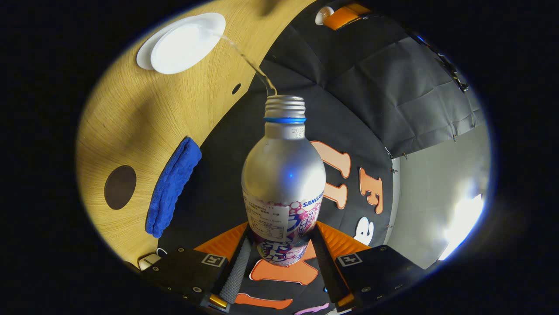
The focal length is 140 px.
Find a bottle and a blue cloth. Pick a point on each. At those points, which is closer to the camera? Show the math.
Bottle: at (284, 173), depth ~ 7.4 cm
Blue cloth: at (187, 155), depth ~ 29.7 cm
Depths: 7.4 < 29.7
Answer: bottle
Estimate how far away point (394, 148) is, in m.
1.04
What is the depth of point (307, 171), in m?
0.08
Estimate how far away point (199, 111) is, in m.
0.29
